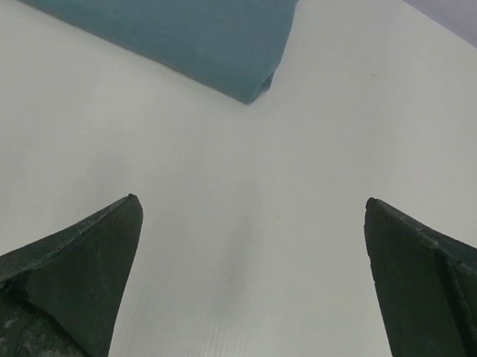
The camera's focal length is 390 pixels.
how far left or right do the fingers have to go to be in line with the cloth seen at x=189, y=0
Use centimeters. A rough figure will do.
=> Left: 6 centimeters
how far till the fingertips are even with the cloth
Use centimeters. A rough figure will do.
=> 28 centimeters
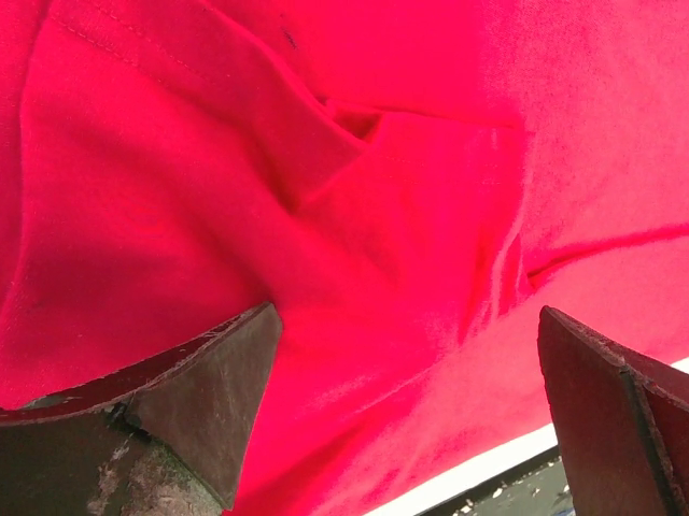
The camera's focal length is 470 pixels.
how far till the fingertips are even with the red cloth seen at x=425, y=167
Use centimeters. A rough figure will do.
=> 4 centimeters
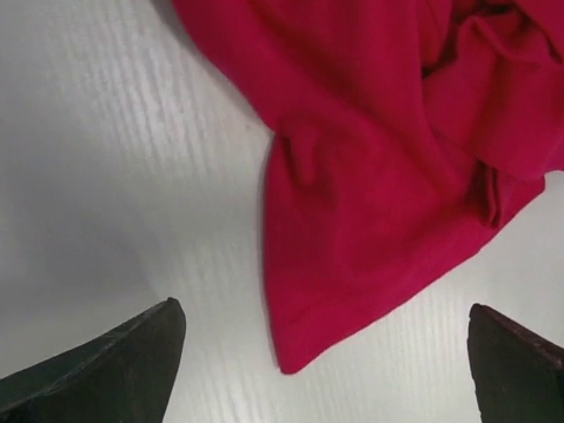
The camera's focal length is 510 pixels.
how far till the fingertips are even with the red cloth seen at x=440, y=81
Use centimeters. A rough figure will do.
=> 8 centimeters
